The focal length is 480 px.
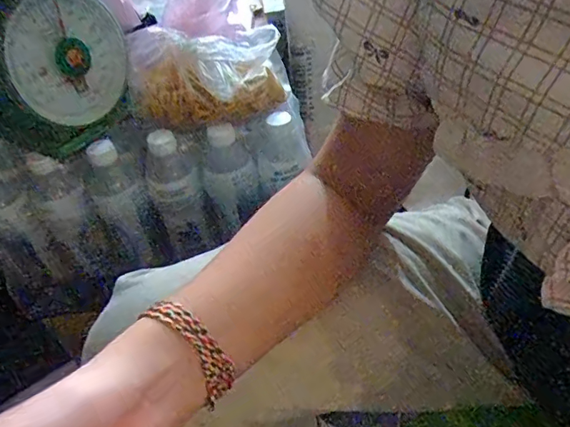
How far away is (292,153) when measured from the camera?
0.538 metres

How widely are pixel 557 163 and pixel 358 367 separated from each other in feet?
0.754

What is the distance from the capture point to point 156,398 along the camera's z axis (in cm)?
22.8

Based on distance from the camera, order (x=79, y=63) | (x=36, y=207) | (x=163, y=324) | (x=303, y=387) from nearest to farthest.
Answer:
(x=163, y=324) < (x=303, y=387) < (x=79, y=63) < (x=36, y=207)

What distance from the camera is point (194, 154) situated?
54.3cm

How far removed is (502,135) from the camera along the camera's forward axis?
21.7 cm

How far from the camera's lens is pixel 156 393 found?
229 millimetres

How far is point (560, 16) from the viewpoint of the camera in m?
0.184

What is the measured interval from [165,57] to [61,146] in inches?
5.85

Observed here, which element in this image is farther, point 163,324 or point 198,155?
point 198,155

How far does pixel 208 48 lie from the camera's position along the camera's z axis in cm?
49.4

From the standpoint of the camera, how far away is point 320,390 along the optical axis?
0.367 metres

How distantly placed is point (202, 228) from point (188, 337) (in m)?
0.330

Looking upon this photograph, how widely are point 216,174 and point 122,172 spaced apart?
105 mm

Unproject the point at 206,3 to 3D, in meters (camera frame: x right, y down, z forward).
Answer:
(-0.091, -0.245, 0.565)

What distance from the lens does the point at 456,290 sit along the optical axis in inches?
15.39

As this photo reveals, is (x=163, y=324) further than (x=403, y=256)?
No

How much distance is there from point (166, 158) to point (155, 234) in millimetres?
91

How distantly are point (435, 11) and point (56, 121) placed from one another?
430 millimetres

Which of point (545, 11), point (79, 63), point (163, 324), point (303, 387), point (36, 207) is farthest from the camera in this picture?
point (36, 207)

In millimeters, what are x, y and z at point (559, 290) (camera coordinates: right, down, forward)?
(130, 36, 228)

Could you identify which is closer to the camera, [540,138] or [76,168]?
[540,138]

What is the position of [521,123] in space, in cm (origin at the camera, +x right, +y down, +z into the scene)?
(10.0, -3.8, 20.5)
